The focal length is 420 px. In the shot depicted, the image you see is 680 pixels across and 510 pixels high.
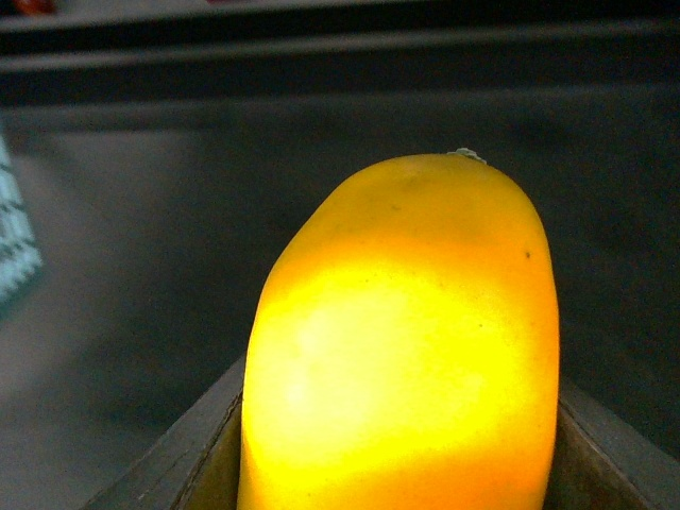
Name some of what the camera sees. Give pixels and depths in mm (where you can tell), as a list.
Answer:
- turquoise basket (12, 240)
- dark counter (137, 214): 516 mm
- mango (404, 341): 64 mm

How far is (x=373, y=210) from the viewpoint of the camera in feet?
0.247

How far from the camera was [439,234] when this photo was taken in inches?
2.76

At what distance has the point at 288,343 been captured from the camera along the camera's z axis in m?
0.069

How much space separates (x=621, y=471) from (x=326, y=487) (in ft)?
0.143

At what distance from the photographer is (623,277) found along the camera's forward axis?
38.1 cm

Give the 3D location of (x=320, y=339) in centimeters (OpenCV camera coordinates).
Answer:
(-0.3, 1.2, 6.7)

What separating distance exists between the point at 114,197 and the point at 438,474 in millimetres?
576

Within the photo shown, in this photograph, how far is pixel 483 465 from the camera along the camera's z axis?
0.063 meters

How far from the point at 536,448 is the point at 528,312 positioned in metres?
0.021

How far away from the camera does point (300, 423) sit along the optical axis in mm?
65

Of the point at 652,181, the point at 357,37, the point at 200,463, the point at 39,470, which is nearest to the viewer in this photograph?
the point at 200,463

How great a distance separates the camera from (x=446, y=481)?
0.062m

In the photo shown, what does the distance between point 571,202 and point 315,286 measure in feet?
1.423

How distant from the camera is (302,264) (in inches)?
2.94

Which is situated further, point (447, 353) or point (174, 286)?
point (174, 286)

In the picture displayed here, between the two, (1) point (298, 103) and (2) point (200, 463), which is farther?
(1) point (298, 103)

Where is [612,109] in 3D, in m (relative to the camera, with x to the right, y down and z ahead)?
(0.308, -0.170, 0.475)
